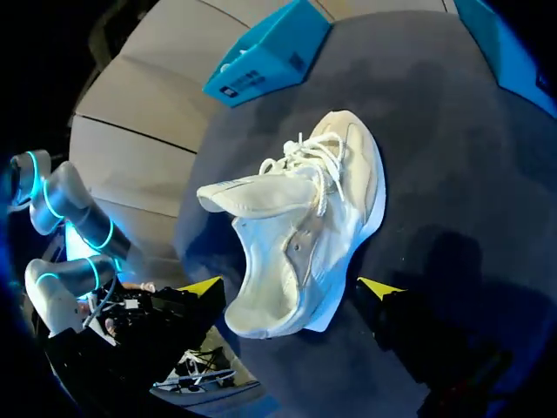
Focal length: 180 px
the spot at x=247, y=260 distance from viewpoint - 0.193 m.
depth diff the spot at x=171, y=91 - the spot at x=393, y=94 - 0.894 m.
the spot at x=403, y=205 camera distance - 0.180 m.
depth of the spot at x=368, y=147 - 0.174 m.
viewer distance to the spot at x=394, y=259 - 0.176 m.
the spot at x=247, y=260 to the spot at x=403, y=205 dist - 0.186 m.
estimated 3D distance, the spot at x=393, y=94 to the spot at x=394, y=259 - 0.234 m.
